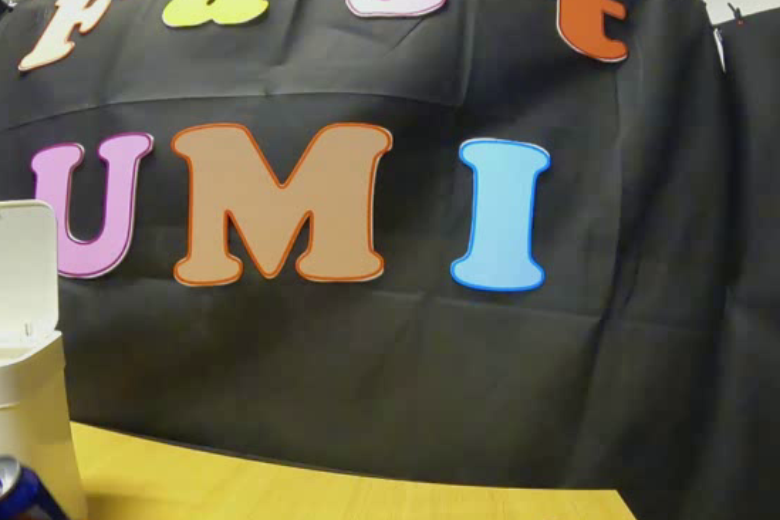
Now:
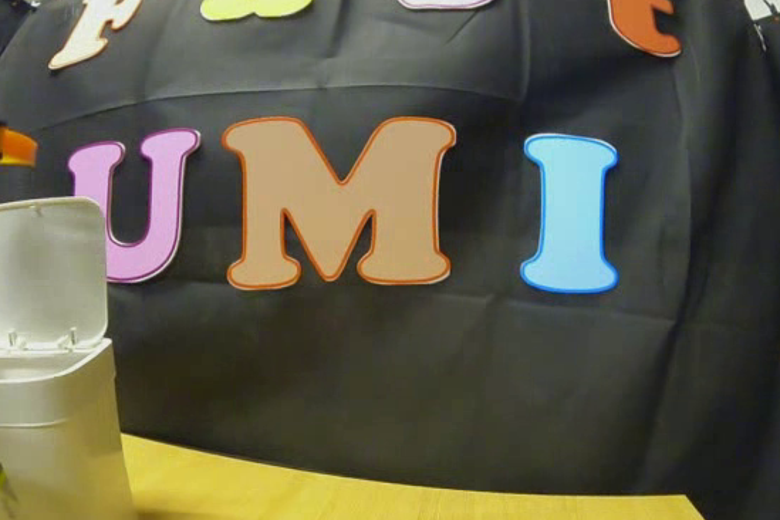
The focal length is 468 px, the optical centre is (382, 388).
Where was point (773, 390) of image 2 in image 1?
[707, 386]
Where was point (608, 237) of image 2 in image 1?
[537, 238]
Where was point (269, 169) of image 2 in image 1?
[214, 173]
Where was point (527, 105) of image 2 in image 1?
[465, 111]
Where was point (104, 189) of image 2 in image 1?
[63, 189]
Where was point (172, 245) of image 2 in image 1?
[124, 243]
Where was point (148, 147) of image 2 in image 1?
[105, 149]
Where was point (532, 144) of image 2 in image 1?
[466, 148]
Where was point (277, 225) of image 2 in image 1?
[221, 225]
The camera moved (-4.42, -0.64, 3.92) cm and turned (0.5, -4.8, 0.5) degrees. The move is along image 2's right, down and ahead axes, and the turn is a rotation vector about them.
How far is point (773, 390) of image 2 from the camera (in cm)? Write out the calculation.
Same point in image 1: (707, 386)
Lens distortion: too large to triangulate
Depth by eye ≈ 62.1 cm
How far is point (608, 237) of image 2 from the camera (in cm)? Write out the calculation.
Same point in image 1: (537, 238)
Lens distortion: too large to triangulate
Depth by eye ≈ 60.8 cm
